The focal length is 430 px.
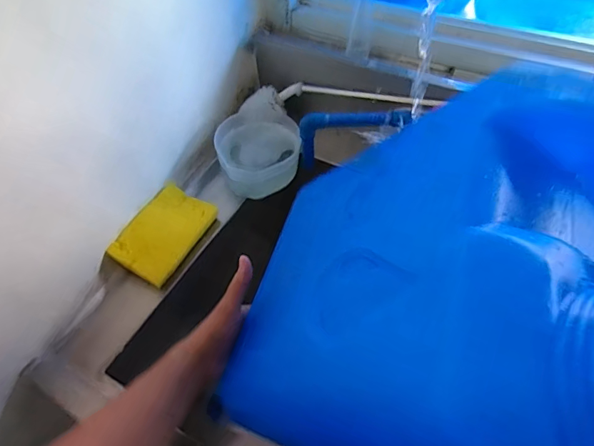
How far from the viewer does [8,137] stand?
0.395m

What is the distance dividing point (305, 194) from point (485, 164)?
0.916ft

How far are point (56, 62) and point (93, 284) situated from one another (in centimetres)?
31.6

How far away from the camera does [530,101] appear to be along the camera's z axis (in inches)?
13.16

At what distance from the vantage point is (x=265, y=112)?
0.754m

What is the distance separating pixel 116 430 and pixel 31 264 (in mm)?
211

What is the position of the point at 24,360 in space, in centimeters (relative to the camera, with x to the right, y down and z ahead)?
(-33.6, 16.6, 53.5)

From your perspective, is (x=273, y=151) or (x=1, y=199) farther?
(x=273, y=151)

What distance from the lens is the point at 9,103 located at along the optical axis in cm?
38.1

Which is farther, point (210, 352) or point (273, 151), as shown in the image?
point (273, 151)

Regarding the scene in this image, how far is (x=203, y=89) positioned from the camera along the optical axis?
2.273 ft

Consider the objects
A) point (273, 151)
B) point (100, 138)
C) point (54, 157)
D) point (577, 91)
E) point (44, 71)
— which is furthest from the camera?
point (273, 151)

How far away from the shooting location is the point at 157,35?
55.3 cm

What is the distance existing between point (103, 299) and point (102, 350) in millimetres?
78

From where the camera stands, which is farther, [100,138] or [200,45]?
[200,45]

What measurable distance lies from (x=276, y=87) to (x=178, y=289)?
1.319 feet

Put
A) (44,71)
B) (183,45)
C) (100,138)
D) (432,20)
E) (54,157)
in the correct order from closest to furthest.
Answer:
(432,20), (44,71), (54,157), (100,138), (183,45)

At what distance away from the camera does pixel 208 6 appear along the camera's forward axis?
24.71 inches

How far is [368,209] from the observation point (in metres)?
0.424

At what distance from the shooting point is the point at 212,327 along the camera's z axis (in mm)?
481

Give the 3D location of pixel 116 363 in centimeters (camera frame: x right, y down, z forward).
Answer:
(-23.8, 18.0, 57.8)

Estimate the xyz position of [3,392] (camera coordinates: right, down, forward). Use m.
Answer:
(-0.352, 0.199, 0.524)

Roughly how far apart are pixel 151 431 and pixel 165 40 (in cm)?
47.4
